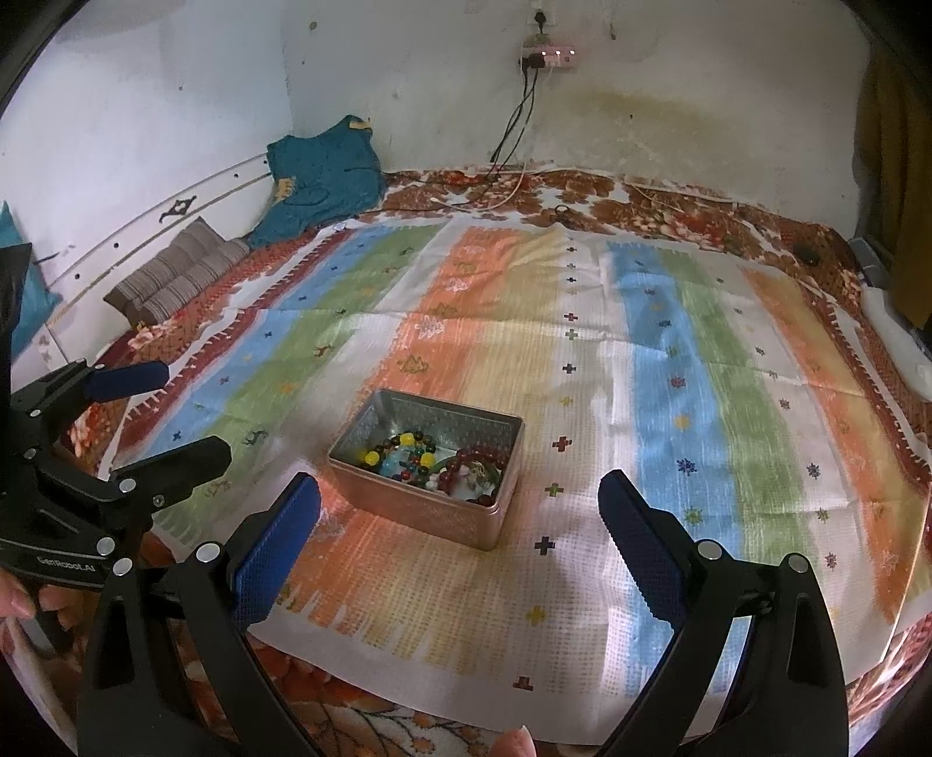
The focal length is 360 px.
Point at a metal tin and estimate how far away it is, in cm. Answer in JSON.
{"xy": [389, 413], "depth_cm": 33.9}
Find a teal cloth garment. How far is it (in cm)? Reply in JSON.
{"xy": [328, 177], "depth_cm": 92.4}
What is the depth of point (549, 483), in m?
0.299
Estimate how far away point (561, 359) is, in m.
0.426
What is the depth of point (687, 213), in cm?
75.5
